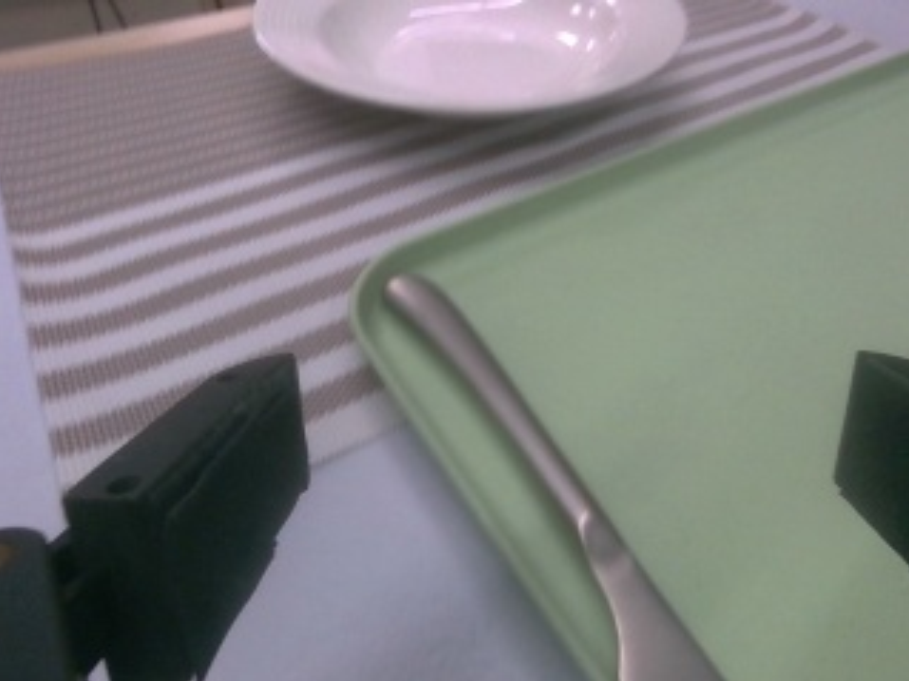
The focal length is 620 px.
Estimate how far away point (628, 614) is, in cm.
14.9
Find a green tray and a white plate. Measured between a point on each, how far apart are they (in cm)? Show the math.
Green tray: at (881, 220), depth: about 25.4 cm
White plate: at (457, 58), depth: about 33.3 cm
Gap across the image: about 21.0 cm
Depth gap = 33.3 - 25.4 = 7.9 cm
Total distance = sqrt(gap across the image^2 + depth gap^2) = sqrt(21.0^2 + 7.9^2) = 22.4 cm
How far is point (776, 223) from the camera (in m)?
0.250
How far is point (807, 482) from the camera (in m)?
0.174
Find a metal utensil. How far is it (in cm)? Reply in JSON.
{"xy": [662, 656], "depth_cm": 14.4}
